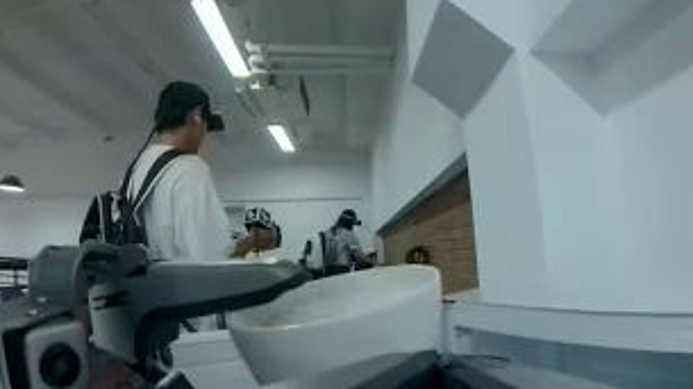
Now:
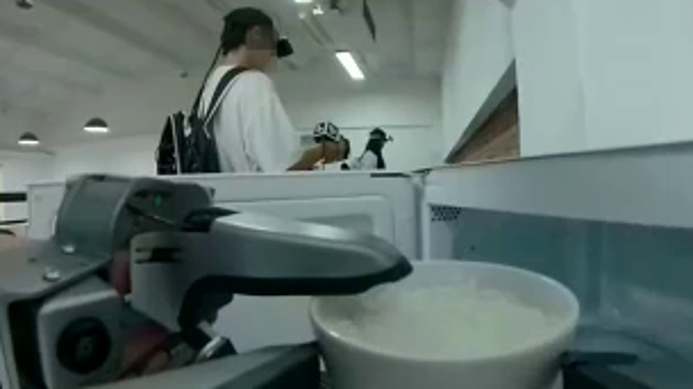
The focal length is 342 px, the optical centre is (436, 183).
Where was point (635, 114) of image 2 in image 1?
[578, 227]
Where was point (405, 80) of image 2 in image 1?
[335, 153]
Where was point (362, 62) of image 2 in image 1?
[293, 135]
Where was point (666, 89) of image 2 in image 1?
[600, 204]
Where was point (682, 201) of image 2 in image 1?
[640, 340]
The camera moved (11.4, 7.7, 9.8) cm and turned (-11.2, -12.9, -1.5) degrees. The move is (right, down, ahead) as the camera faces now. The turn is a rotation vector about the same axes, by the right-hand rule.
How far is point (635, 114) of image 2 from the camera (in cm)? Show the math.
Same point in image 1: (578, 227)
Lens distortion: too large to triangulate
Depth ≈ 45.2 cm
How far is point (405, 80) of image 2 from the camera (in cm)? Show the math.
Same point in image 1: (335, 153)
Lens distortion: small
Corrected for the turn = (335, 153) rotated by (11.2, 12.9, 1.5) degrees = (414, 84)
Shift in x = 414 - 405 = 9 px, too small to triangulate
Depth ≈ 461.2 cm
